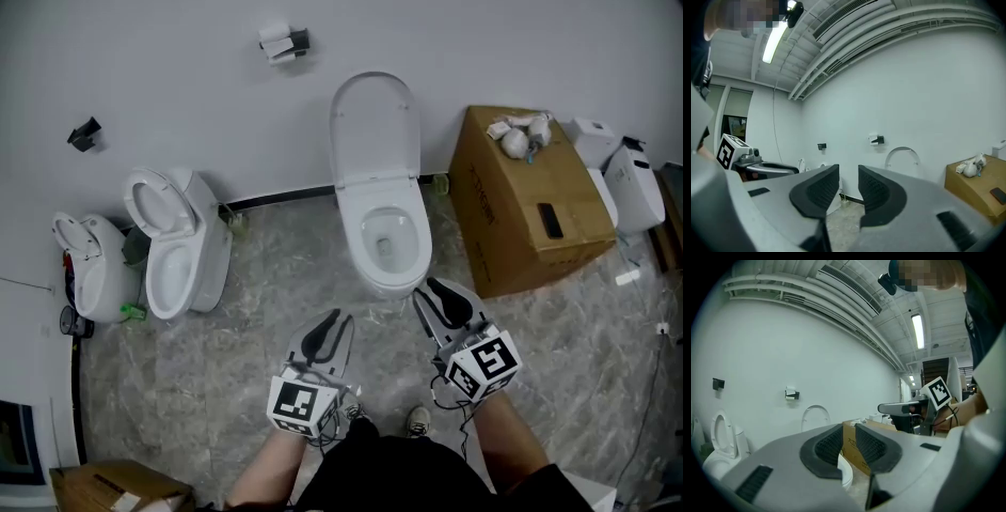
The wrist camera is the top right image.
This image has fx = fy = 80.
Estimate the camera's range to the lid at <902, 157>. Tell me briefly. The camera is 0.68 m from the lid at <902, 157>.
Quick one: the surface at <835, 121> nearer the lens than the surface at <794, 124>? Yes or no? Yes
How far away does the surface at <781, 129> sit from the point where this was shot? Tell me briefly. Its depth is about 1.93 m.
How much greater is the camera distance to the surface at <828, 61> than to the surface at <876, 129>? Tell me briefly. The surface at <828, 61> is 0.22 m farther back.
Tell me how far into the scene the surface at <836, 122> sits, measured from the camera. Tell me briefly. Roughly 1.51 m from the viewpoint.
